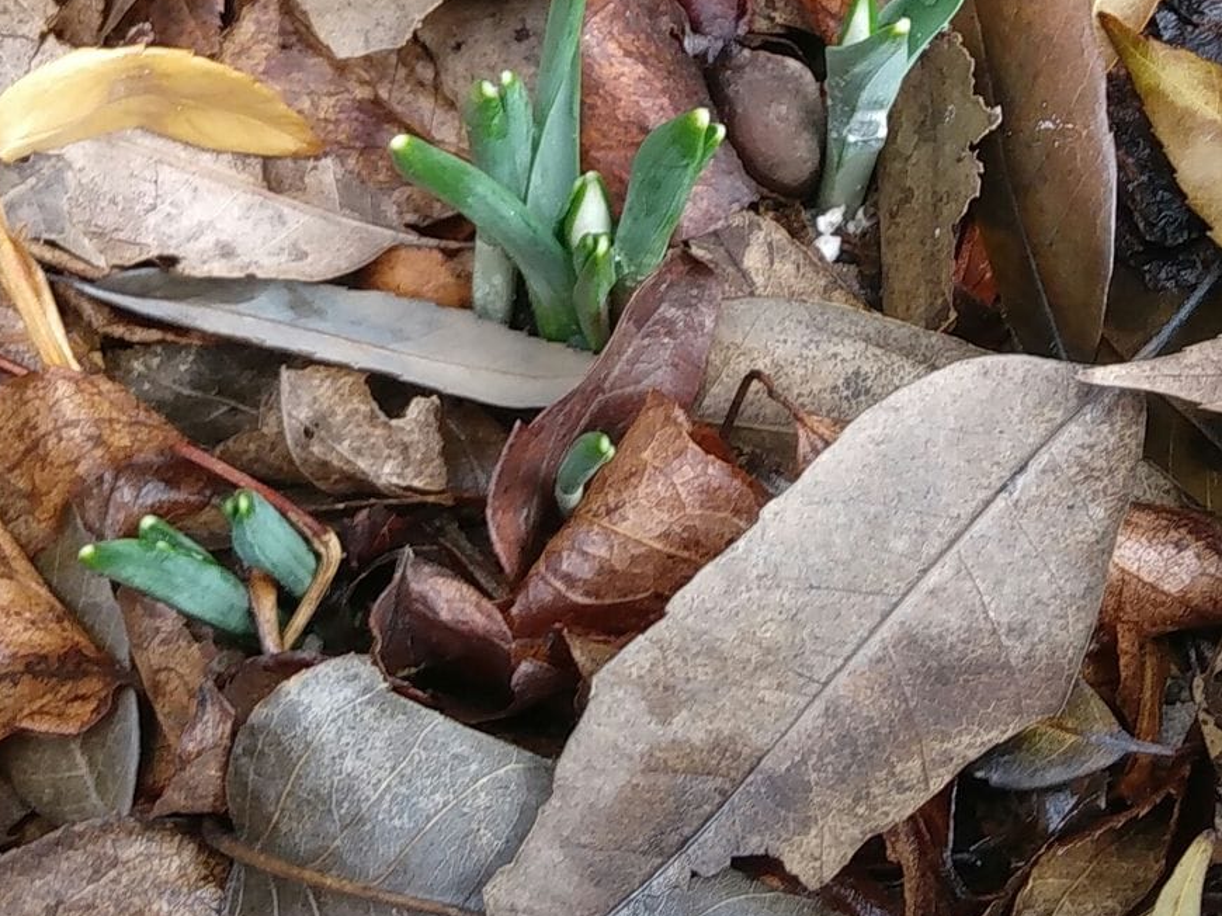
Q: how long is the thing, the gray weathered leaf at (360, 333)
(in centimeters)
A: Roughly 6.1 cm.
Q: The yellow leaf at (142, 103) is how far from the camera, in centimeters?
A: Somewhere near 26.4 cm.
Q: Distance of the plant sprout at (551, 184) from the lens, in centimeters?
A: The depth is 26.1 cm.
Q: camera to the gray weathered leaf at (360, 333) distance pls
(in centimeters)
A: I'd say 27.4 cm.
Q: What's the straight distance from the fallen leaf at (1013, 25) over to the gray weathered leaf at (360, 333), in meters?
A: Just about 0.086 m.
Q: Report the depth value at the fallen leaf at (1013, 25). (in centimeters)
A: The depth is 27.1 cm.
